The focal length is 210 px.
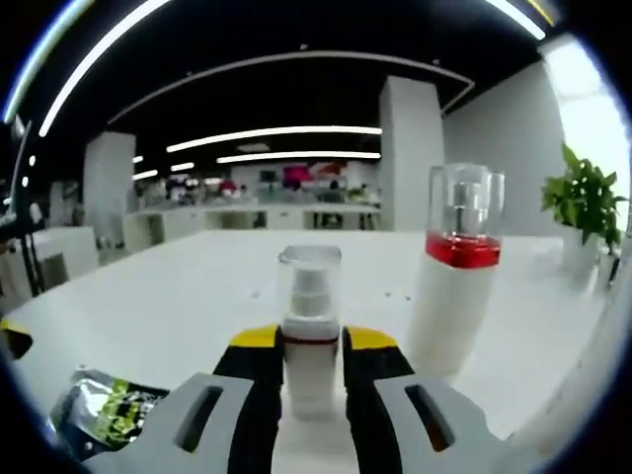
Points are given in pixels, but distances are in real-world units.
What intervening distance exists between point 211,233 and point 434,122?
275.6 centimetres

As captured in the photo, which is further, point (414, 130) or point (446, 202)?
point (414, 130)

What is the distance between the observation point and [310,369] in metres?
0.09

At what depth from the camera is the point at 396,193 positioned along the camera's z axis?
233.3 cm

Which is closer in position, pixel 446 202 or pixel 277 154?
pixel 446 202

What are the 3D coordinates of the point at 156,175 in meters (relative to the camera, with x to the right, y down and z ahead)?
(-3.558, -1.365, 3.611)

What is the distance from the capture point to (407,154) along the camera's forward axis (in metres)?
2.23

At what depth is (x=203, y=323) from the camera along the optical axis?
0.21 meters

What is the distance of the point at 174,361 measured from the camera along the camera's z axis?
14.2 cm

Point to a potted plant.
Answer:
[583,202]

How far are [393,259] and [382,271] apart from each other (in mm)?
93

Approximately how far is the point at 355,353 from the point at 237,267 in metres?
0.39

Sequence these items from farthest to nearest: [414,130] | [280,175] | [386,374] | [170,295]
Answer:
1. [280,175]
2. [414,130]
3. [170,295]
4. [386,374]

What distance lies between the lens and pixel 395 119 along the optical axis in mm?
2160

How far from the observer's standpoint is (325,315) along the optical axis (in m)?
0.09

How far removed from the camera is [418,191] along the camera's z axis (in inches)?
90.11

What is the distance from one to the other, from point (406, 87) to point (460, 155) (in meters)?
1.47

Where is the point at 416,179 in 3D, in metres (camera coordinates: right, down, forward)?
(1.233, -0.685, 2.267)
